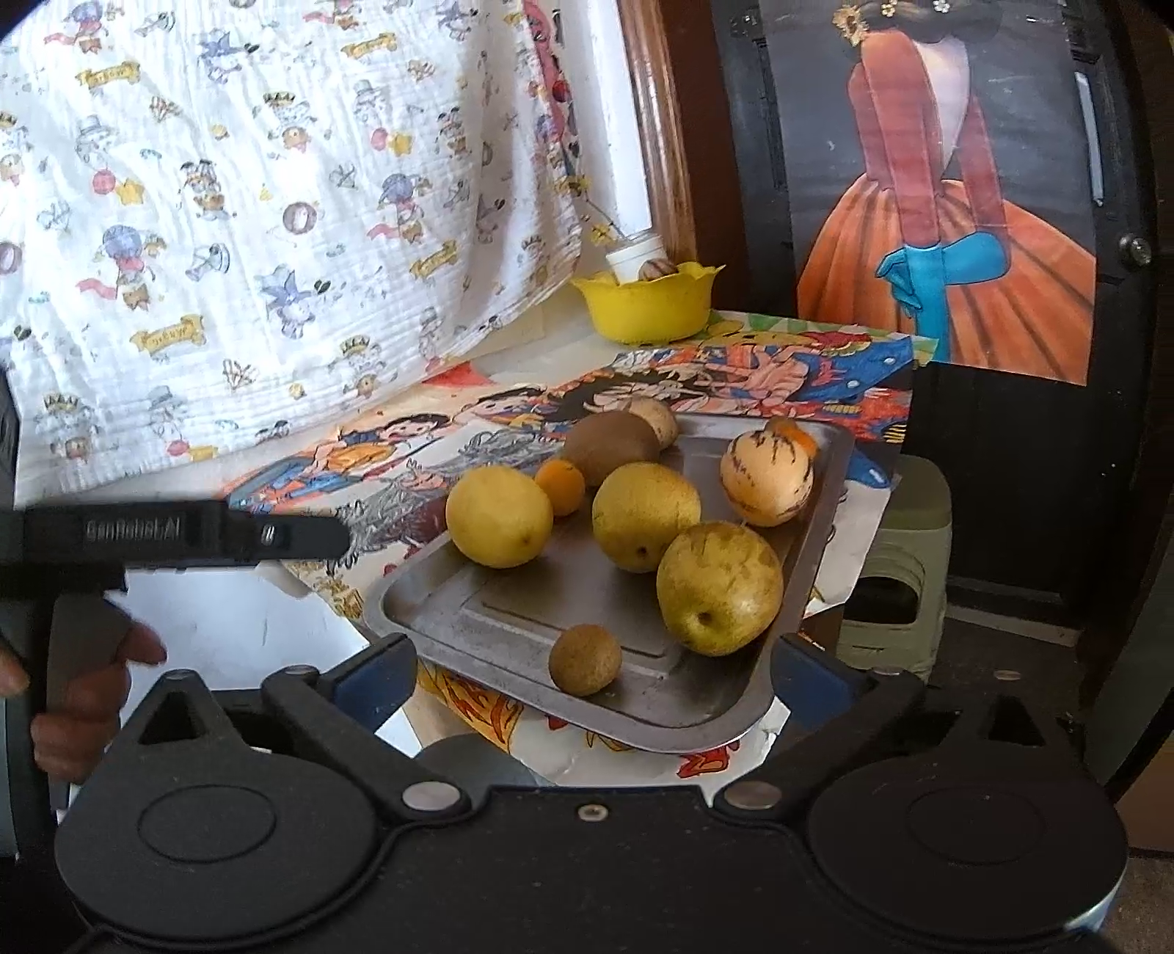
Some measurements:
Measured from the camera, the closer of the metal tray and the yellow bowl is the metal tray.
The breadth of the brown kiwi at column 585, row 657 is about 2.9 cm.
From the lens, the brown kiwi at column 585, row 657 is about 20.4 cm away.
